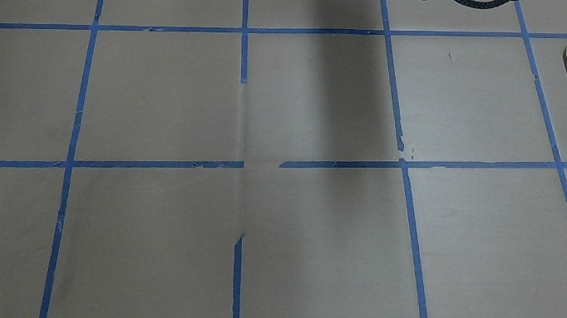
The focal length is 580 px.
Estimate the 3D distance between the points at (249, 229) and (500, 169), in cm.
38.3
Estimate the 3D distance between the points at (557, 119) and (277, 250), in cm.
48.4
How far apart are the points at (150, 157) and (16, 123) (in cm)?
21.1
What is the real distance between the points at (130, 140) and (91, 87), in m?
0.115
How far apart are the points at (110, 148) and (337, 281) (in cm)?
37.9
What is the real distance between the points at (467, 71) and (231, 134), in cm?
40.0
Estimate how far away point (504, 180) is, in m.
0.860
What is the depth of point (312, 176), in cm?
84.7
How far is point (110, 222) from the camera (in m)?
0.803
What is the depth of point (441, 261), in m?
0.797
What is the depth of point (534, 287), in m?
0.784
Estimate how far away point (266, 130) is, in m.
0.878
